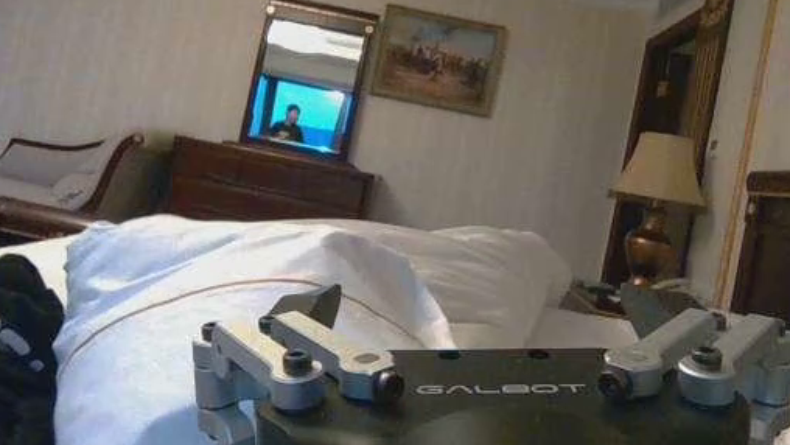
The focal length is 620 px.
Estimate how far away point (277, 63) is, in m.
3.889
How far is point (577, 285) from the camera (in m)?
2.629
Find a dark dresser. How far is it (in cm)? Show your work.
Position in the image: (220, 179)
Endpoints: (171, 175), (365, 202)
Span in pixels = sqrt((365 - 171)^2 + (202 - 175)^2) = 196 px
True span ≈ 109.4 cm
Distance from the camera = focal length * true span / span in pixels = 620 * 109.4 / 196 = 346.1 cm
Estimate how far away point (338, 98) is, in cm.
390.7
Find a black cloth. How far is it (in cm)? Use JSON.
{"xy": [5, 318], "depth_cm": 64.5}
